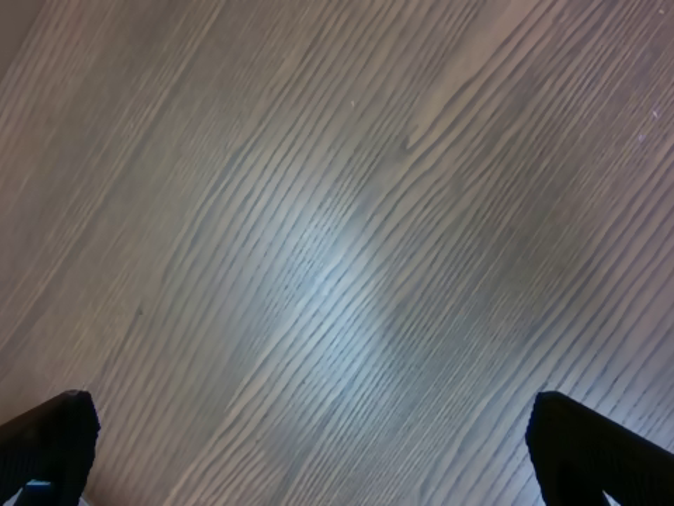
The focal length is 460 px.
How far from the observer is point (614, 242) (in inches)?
13.94

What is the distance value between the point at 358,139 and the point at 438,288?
0.14 m

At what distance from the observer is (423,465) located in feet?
1.21

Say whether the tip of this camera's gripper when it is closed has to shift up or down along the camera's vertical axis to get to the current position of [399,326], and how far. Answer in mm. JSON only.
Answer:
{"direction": "down", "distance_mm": 25}

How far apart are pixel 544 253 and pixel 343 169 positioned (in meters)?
0.17

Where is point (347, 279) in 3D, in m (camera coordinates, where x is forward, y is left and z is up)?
(0.380, -0.008, -0.021)

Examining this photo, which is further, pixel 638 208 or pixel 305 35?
pixel 305 35

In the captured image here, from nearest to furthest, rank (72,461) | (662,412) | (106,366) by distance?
(72,461) < (662,412) < (106,366)

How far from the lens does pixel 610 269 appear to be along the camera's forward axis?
1.162 ft

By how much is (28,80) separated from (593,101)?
50.6 cm

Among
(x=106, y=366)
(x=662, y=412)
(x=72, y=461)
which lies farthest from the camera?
(x=106, y=366)

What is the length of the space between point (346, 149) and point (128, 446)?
1.088ft

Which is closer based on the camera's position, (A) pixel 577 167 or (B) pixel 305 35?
(A) pixel 577 167

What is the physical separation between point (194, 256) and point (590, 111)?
0.34m

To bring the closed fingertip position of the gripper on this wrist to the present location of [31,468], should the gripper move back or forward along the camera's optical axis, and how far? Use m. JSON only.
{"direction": "back", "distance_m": 0.022}

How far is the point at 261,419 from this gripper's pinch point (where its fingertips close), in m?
0.32

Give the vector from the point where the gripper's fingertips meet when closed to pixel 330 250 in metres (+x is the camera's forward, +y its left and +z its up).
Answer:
(0.288, -0.001, 0.036)

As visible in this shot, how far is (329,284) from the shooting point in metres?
0.38

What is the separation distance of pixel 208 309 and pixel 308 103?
19.9cm

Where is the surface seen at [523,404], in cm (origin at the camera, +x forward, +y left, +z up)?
(36.1, -14.3, -11.6)

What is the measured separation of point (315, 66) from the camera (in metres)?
0.39

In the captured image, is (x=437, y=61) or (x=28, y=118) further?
(x=28, y=118)

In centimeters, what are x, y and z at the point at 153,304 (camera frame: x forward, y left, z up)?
(40.4, 16.7, -4.7)

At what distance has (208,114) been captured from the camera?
400 millimetres

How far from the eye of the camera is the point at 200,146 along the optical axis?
15.75 inches

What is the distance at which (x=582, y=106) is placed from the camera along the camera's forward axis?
358mm

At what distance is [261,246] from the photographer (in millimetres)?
391
